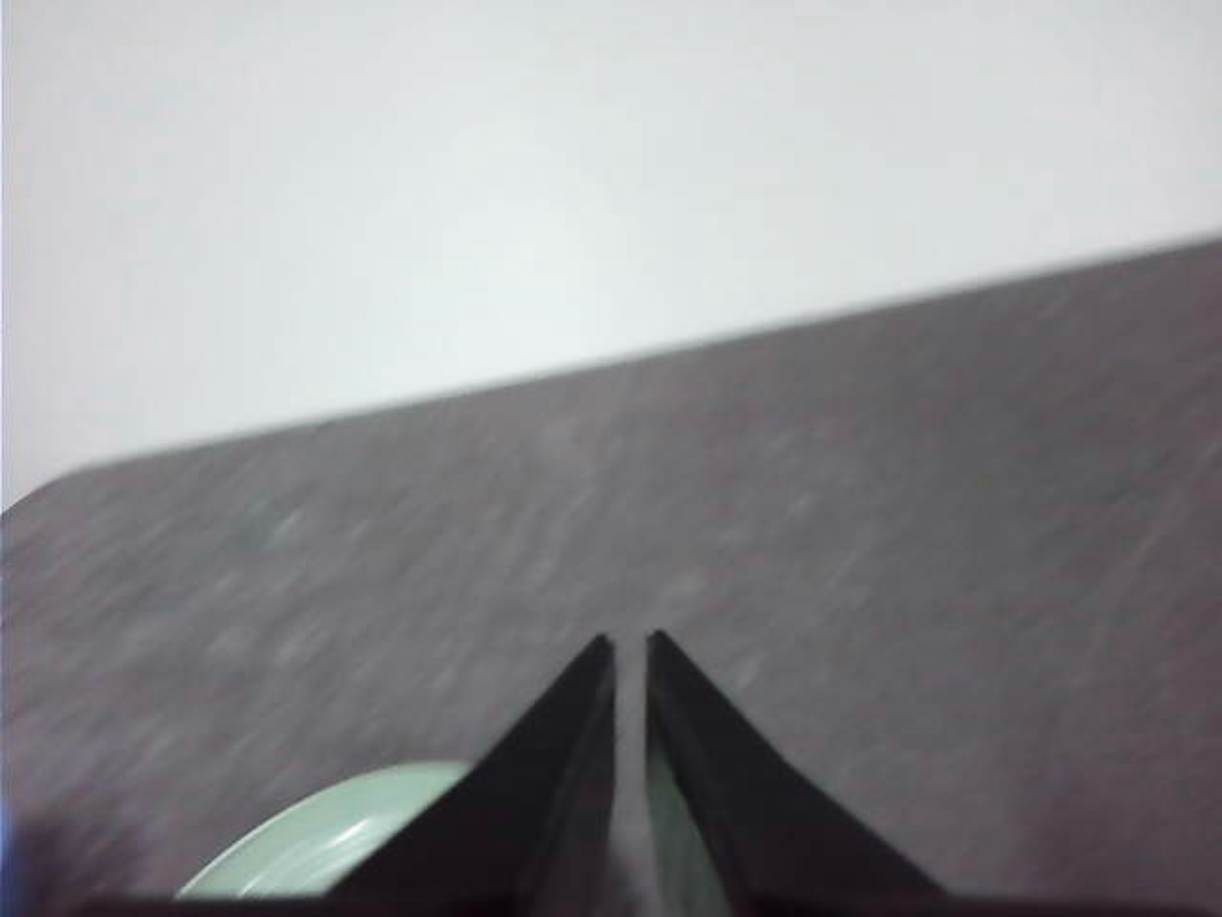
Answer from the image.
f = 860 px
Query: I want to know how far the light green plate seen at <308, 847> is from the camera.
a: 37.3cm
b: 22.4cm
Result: a
